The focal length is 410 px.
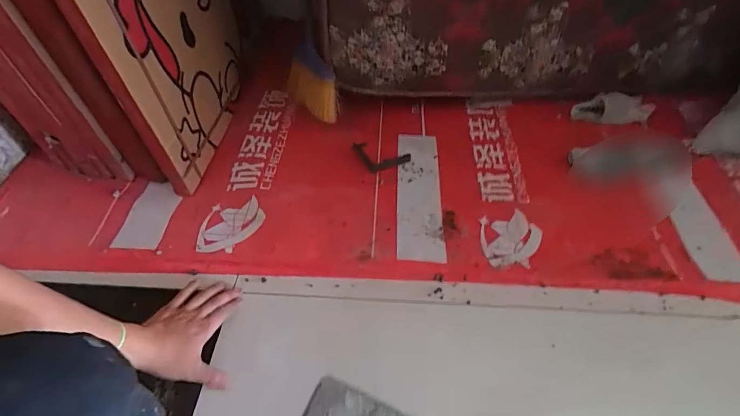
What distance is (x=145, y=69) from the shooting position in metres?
0.648

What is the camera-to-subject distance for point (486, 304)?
2.071ft

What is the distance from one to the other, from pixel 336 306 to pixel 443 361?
0.179 m

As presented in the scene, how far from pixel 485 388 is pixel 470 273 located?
17.2 centimetres

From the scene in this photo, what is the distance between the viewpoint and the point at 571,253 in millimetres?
673

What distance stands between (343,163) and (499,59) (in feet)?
1.235

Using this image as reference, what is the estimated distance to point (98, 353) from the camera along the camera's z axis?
1.051 ft

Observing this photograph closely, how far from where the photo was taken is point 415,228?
2.375ft

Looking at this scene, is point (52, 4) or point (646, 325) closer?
point (52, 4)

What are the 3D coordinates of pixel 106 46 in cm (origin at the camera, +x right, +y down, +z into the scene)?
(-36.7, -22.5, 56.9)

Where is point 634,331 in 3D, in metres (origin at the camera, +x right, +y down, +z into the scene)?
(0.387, 0.181, 0.598)

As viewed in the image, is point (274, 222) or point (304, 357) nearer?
point (304, 357)

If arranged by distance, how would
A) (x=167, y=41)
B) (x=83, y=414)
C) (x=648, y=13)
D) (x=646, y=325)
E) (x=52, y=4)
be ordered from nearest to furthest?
(x=83, y=414), (x=52, y=4), (x=646, y=325), (x=167, y=41), (x=648, y=13)

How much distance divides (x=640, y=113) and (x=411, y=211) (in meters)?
0.535

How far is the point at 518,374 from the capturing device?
0.566m

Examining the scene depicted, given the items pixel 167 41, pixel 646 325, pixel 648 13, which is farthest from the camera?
pixel 648 13

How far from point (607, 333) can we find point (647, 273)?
132 millimetres

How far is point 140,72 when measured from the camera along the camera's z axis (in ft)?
2.089

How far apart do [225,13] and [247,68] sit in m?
0.129

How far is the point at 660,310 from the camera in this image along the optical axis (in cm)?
61.4

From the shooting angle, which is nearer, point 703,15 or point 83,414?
point 83,414

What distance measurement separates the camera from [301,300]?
2.119 ft

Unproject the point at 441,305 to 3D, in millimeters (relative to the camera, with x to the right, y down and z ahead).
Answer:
(110, 152, 636)
